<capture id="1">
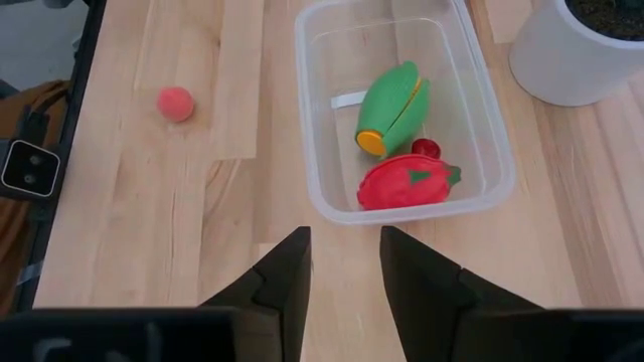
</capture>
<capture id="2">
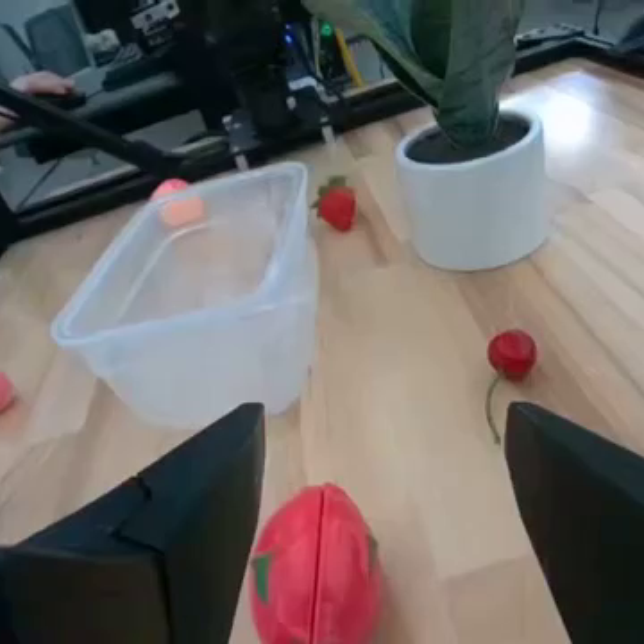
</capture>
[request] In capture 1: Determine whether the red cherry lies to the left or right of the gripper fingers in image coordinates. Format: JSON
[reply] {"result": "right"}
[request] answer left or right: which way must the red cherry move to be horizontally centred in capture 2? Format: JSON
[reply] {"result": "left"}
